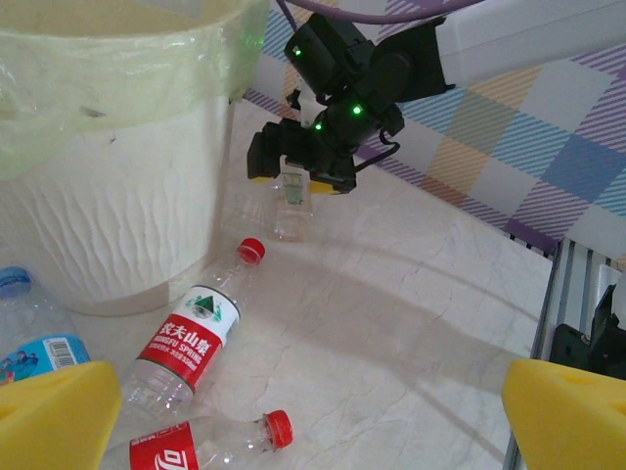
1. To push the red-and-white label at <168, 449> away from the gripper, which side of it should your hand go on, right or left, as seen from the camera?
Right
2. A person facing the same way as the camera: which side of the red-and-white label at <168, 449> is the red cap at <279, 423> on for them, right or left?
Right
